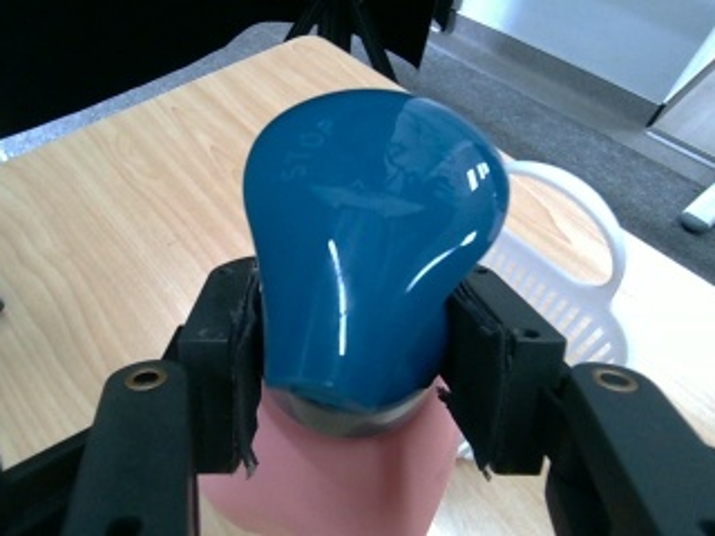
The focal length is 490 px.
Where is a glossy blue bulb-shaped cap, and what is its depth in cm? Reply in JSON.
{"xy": [376, 224], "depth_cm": 7.3}
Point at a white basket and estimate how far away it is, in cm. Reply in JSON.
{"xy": [570, 278], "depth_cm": 24.5}
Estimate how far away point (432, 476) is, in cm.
10.1
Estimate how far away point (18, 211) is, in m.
0.403
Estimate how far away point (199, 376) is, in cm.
7.4
